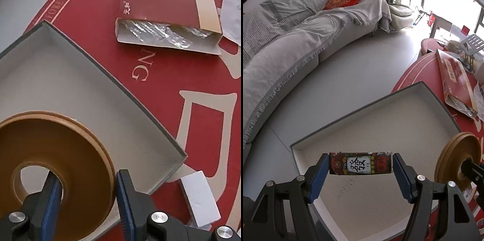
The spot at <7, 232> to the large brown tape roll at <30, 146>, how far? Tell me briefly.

Best guess: 5.4cm.

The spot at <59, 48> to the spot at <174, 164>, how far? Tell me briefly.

Best guess: 17.8cm.

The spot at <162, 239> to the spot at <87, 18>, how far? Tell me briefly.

Best guess: 26.4cm.

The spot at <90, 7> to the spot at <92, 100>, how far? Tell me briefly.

Best guess: 14.2cm.

